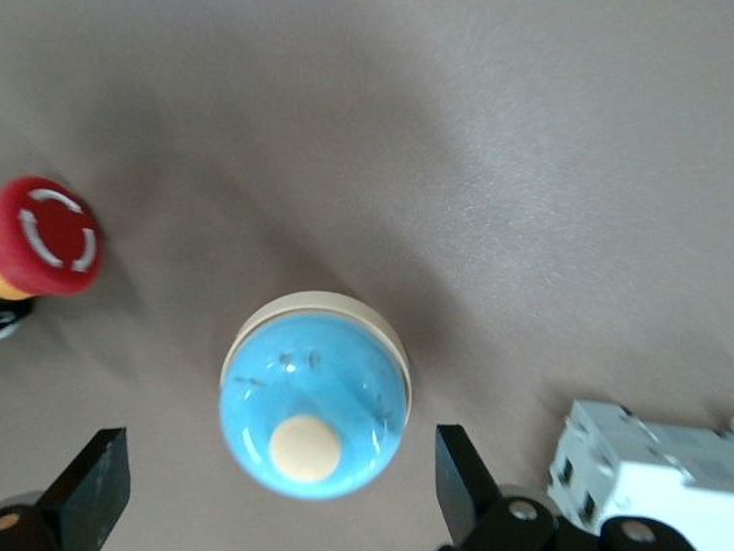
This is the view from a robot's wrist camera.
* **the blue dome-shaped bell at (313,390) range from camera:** 14 cm
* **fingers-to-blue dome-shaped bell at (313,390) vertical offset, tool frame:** Up 2 cm
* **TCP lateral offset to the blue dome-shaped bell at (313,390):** Right 1 cm
